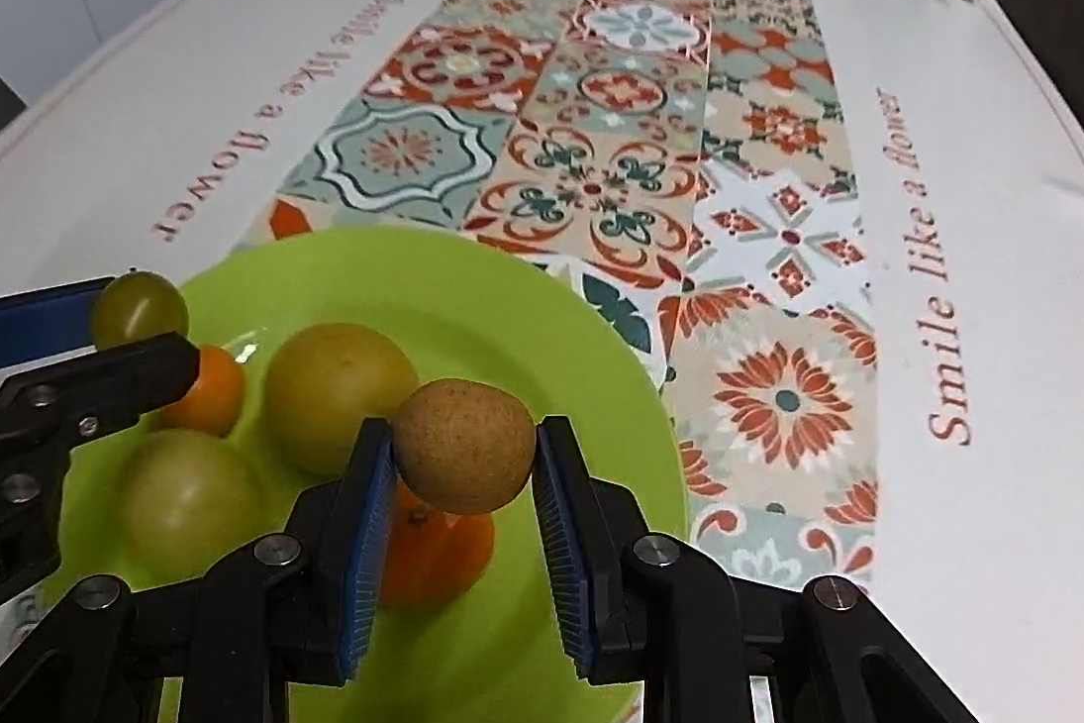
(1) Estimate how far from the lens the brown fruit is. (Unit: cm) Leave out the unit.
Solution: 10.1
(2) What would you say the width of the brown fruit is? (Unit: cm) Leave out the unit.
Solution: 2.5
